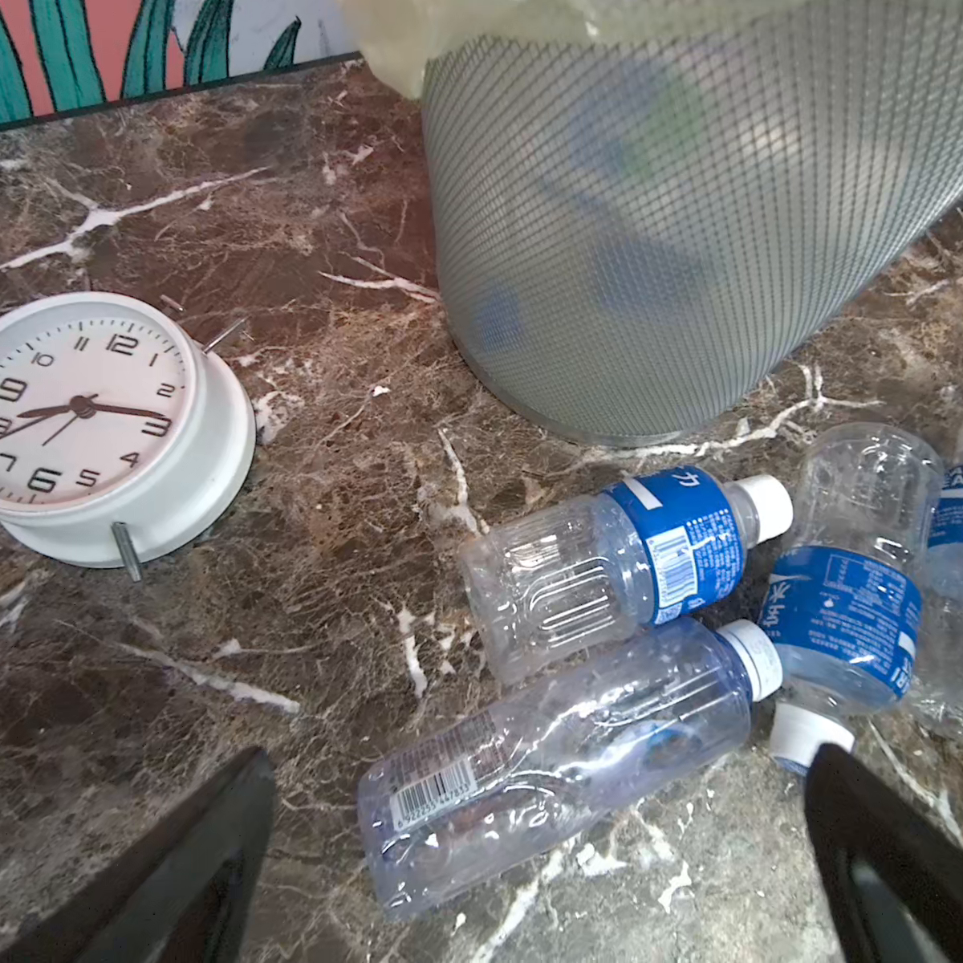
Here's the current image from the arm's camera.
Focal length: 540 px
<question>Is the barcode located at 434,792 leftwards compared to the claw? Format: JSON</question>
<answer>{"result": true}</answer>
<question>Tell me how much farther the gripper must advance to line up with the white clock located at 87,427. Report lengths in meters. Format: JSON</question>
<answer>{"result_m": 0.158}</answer>
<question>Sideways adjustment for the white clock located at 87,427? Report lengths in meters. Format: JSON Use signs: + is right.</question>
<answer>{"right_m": -0.192}</answer>
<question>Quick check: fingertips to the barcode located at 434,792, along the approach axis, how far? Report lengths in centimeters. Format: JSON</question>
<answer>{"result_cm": 6.2}</answer>
